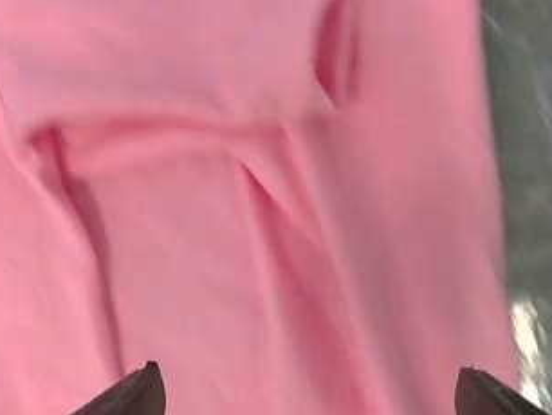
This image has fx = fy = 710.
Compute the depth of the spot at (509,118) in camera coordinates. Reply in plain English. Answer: Maybe 222 mm.
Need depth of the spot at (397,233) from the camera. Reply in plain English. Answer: It's about 215 mm away.
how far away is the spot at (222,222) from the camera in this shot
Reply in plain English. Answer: The camera is 224 mm from the spot at (222,222).
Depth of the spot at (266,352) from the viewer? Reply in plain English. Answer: Looks like 219 mm.
